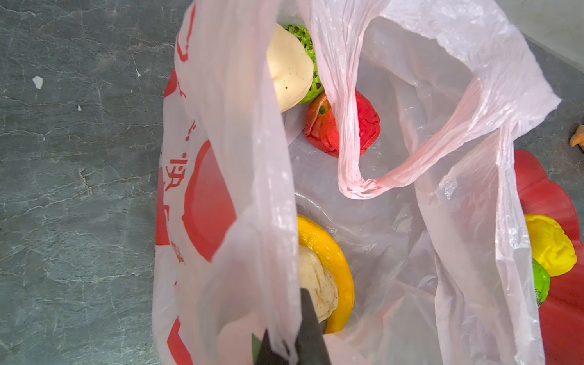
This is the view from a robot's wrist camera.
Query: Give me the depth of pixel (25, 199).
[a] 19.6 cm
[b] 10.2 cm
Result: [a] 19.6 cm
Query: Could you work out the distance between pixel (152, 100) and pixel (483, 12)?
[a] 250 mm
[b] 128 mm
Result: [a] 250 mm
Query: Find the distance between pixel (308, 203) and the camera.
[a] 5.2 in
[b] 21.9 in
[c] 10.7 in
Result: [c] 10.7 in
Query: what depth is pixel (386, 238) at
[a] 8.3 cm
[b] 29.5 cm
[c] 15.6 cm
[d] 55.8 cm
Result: [b] 29.5 cm
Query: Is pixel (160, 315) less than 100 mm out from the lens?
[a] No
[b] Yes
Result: [a] No
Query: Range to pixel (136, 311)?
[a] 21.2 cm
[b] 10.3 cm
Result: [a] 21.2 cm
